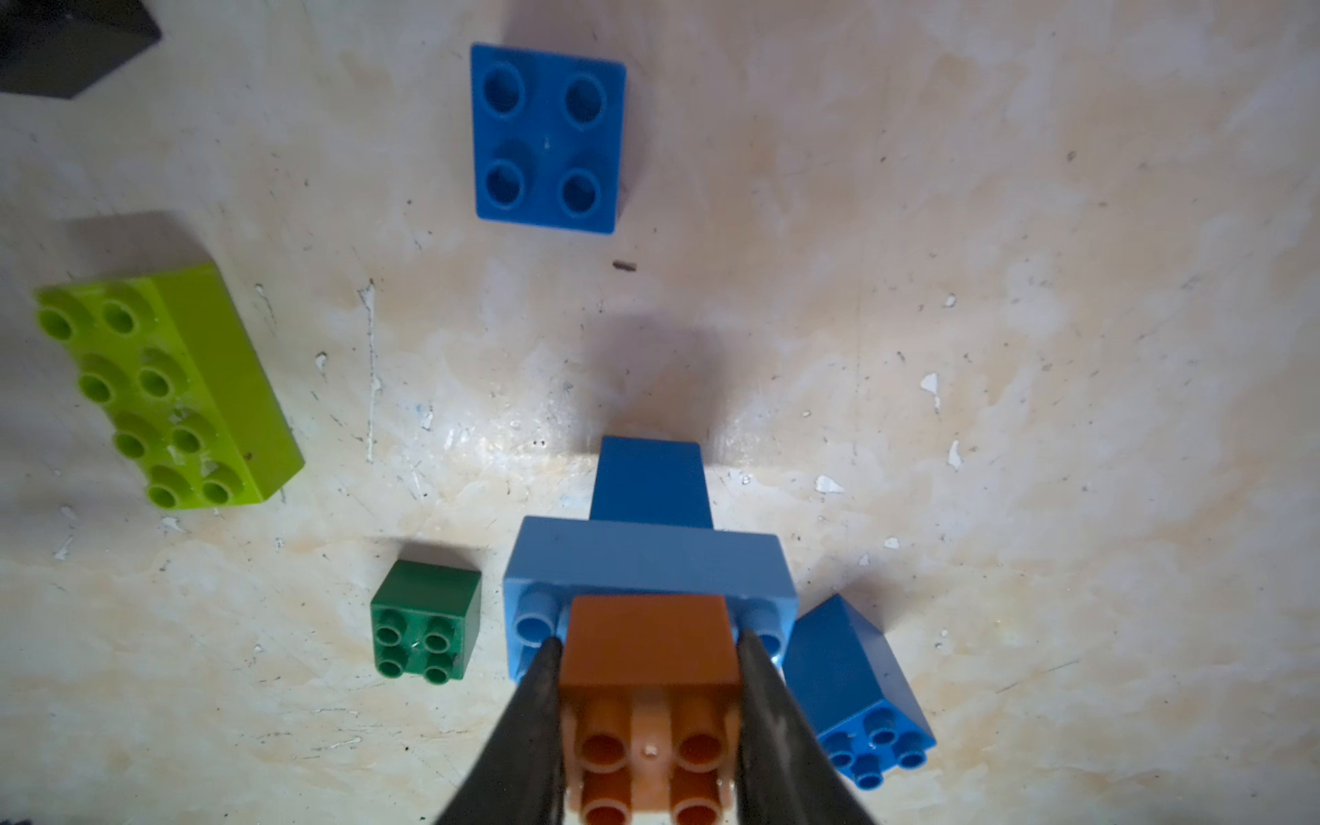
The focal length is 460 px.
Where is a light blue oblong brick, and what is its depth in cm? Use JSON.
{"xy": [646, 555], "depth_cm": 10.6}
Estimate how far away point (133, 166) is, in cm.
11.9
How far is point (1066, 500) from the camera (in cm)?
15.9
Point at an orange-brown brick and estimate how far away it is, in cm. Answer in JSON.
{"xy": [646, 751], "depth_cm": 7.9}
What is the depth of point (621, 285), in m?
0.131
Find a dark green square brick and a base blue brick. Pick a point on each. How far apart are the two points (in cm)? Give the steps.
Dark green square brick: pixel (425, 619), depth ≈ 15.8 cm
Base blue brick: pixel (650, 479), depth ≈ 13.5 cm
Offset across the image ≈ 9.0 cm
Depth offset = 15.8 - 13.5 = 2.3 cm
Distance = √(offset across the image² + depth offset²) = √(9.0² + 2.3²) = 9.3 cm
